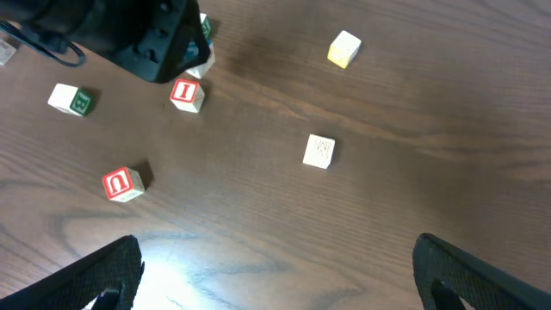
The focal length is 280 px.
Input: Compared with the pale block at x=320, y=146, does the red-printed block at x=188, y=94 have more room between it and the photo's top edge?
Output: no
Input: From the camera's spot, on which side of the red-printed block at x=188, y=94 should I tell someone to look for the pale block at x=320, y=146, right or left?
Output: right
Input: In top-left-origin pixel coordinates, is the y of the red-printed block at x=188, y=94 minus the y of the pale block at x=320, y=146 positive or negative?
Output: negative
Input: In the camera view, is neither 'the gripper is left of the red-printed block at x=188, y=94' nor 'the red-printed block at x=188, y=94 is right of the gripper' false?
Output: no
